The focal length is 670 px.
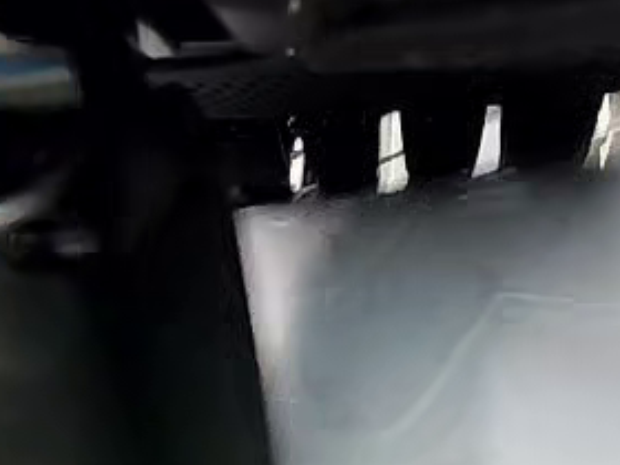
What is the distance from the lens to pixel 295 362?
82mm

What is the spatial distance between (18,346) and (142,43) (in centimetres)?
3.3

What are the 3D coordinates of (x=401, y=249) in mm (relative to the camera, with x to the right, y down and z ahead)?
(12, 2, 82)

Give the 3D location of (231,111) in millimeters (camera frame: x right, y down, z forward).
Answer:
(-10, -15, 90)

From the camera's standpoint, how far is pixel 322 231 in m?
0.088

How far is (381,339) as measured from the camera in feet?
0.261

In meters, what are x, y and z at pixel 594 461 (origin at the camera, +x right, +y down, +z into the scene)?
(0.033, 0.026, 0.071)

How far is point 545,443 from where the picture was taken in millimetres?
72

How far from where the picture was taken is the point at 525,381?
7.4 cm

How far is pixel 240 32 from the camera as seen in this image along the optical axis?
6.1 cm

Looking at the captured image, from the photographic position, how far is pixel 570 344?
0.244 feet

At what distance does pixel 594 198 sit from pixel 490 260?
0.049 feet

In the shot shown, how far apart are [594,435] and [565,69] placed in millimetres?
44

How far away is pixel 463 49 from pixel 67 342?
4.1 cm

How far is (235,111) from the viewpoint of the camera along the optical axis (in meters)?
0.091

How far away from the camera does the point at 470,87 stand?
8.4 cm

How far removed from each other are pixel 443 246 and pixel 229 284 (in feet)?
0.103

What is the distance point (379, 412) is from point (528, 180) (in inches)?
1.35
